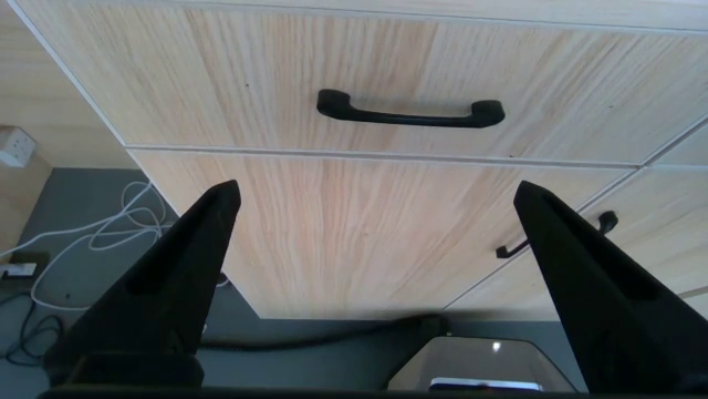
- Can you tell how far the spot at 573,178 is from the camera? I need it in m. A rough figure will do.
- 0.33 meters.
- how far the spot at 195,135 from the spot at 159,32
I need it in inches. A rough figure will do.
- 4 inches.
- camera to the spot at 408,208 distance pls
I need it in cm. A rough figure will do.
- 38 centimeters.
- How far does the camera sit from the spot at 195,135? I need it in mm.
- 278 millimeters.
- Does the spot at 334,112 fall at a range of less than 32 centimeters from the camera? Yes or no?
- Yes.
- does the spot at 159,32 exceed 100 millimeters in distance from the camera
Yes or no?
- Yes.
